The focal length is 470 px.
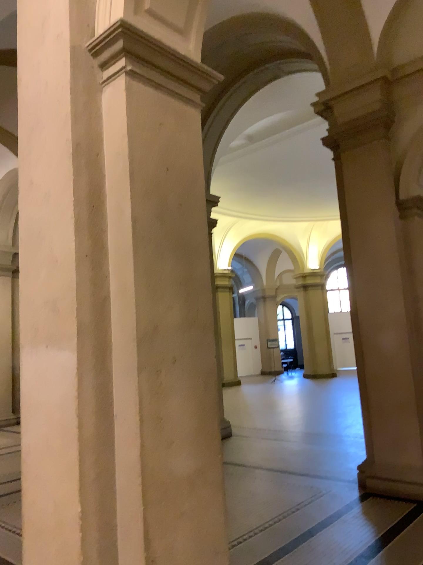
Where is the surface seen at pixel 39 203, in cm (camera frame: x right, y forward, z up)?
(-86, 234, 37)

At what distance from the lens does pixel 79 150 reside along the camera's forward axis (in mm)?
2234

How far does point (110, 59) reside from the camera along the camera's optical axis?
230 centimetres

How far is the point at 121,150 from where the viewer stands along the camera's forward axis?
226cm

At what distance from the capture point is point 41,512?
2.19m

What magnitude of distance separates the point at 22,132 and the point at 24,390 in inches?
51.7

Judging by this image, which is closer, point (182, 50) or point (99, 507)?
point (99, 507)

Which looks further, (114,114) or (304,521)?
(304,521)

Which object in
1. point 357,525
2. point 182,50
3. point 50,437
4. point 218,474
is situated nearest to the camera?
point 50,437

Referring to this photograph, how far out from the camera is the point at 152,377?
2115 millimetres

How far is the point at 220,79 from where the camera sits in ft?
8.82

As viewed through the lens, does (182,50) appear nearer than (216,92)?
Yes

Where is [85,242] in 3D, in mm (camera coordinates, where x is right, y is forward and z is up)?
(-579, 2174, 156)

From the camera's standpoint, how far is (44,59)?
2.45 metres

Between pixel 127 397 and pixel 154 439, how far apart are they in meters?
0.22

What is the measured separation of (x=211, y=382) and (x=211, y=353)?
0.14 m

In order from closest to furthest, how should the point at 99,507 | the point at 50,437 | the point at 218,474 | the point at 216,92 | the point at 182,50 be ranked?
1. the point at 99,507
2. the point at 50,437
3. the point at 218,474
4. the point at 182,50
5. the point at 216,92

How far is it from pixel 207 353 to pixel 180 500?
69 cm

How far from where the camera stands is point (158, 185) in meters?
2.31

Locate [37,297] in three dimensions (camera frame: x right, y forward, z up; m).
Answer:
(-0.85, 2.30, -0.11)

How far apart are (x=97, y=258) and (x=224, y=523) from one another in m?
1.45

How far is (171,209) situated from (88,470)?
1.26m

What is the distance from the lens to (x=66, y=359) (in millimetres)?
2156
